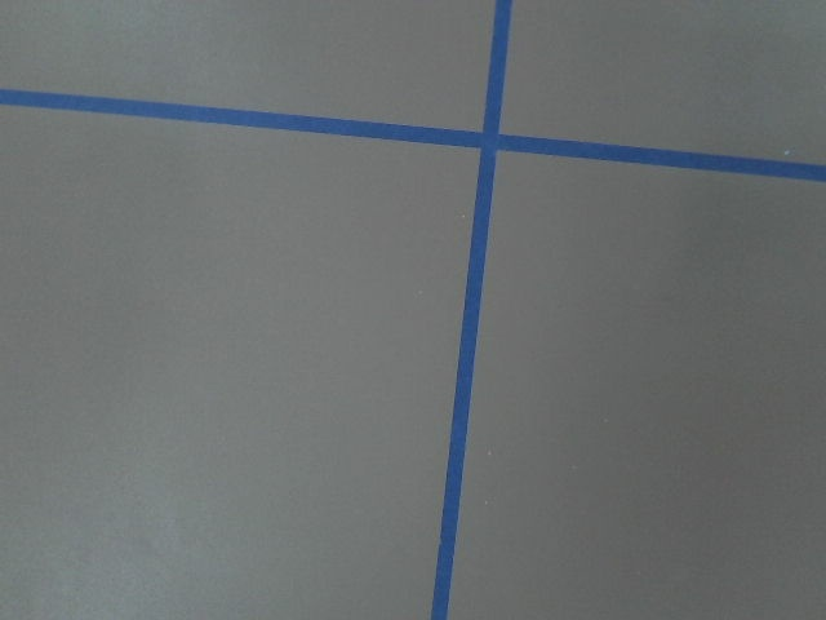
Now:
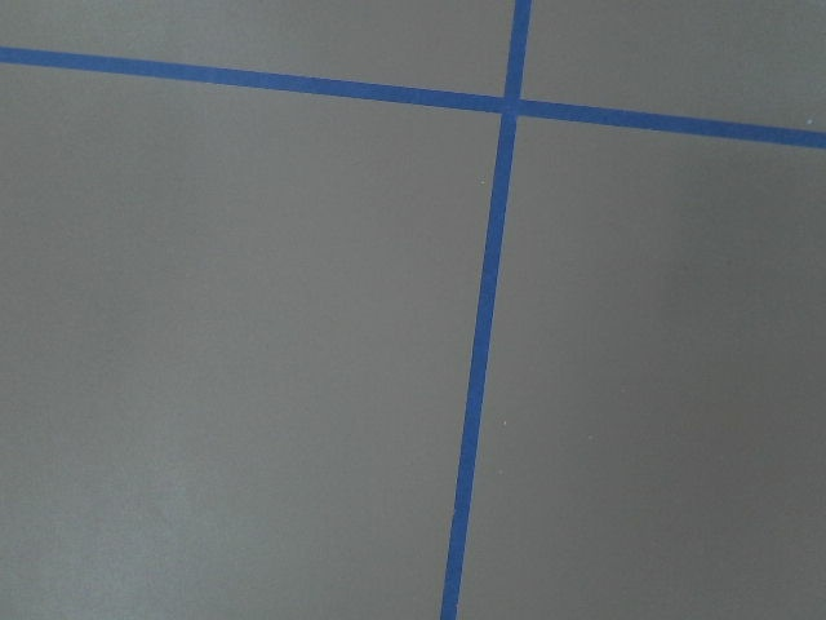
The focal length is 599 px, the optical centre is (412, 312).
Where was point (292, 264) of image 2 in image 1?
[276, 298]
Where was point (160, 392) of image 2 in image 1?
[148, 425]
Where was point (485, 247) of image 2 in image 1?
[467, 280]
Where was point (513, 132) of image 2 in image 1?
[492, 166]
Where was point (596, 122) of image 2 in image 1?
[575, 155]
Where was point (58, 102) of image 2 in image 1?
[45, 142]
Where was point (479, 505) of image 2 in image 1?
[464, 534]
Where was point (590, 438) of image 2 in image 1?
[572, 467]
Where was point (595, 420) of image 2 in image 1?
[577, 449]
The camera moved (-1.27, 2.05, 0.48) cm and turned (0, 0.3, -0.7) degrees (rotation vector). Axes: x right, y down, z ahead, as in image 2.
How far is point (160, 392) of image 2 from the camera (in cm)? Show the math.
In image 1: (148, 425)
Lens distortion: small
Without the rotation = (148, 425) rotated by (0, -0.3, 0.7) degrees = (143, 422)
Parallax in y = 422 - 392 = 30 px
Pixels from centre = 422 - 312 = 110 px
Depth = (focal length × move down - pixels from centre × move ahead) / parallax = (599 × 2.05 - 110 × 0.48) / 30 = (1227.95 - 52.8) / 30 = 1175.15 / 30 = 39.2 cm
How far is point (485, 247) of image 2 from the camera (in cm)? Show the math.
In image 1: (467, 280)
Lens distortion: small
Without the rotation = (467, 280) rotated by (0, -0.3, 0.7) degrees = (464, 281)
Parallax in y = 281 - 247 = 34 px
Pixels from centre = 281 - 312 = -31 px
Depth = (focal length × move down - pixels from centre × move ahead) / parallax = (599 × 2.05 - (-31) × 0.48) / 34 = (1227.95 - (-14.88)) / 34 = 1242.83 / 34 = 36.6 cm
